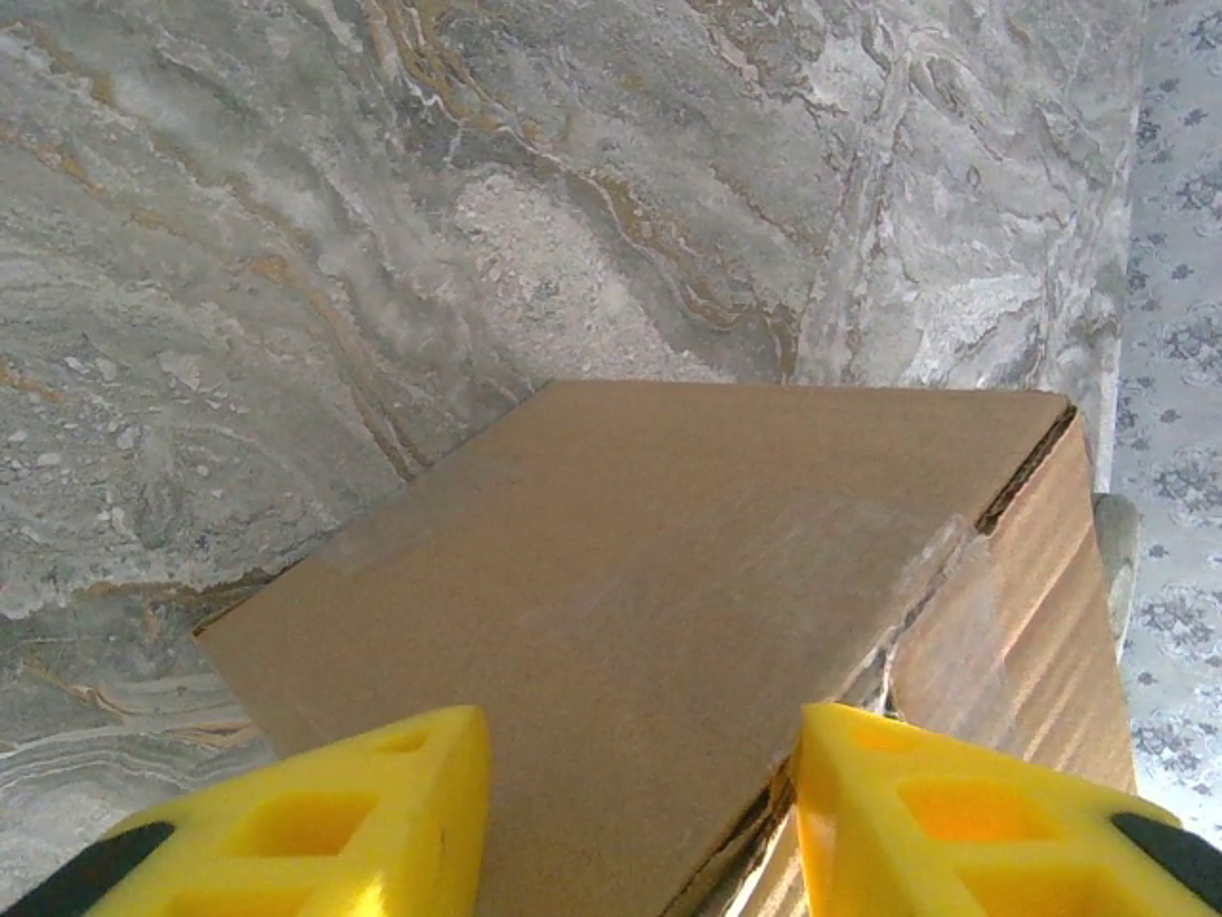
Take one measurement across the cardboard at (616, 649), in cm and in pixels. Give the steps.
Real size: about 16.9 cm
Endpoints: (243, 706), (1101, 577)
Size in pixels = sqrt((1101 - 243)^2 + (706 - 577)^2) = 868 px
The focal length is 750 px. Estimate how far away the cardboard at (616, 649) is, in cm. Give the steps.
Distance = focal length * real size / size in pixels = 750 * 16.9 / 868 = 14.6 cm
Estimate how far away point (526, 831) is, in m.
0.095
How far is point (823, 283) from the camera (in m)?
0.336
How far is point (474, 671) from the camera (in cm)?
12.8
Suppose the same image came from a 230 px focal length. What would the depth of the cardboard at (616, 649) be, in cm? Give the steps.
Distance = focal length * real size / size in pixels = 230 * 16.9 / 868 = 4.5 cm
